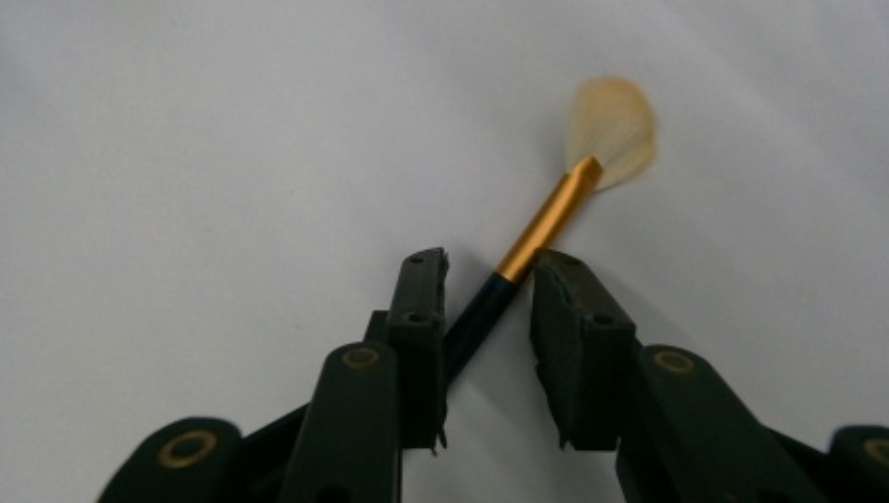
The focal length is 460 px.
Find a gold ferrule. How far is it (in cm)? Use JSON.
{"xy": [575, 187], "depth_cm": 10.8}
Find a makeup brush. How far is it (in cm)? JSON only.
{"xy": [609, 139], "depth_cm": 11.0}
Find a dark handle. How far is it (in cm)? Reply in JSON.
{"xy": [468, 334], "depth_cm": 10.8}
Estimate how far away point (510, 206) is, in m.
0.11
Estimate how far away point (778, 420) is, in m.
0.10
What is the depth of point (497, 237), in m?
0.11
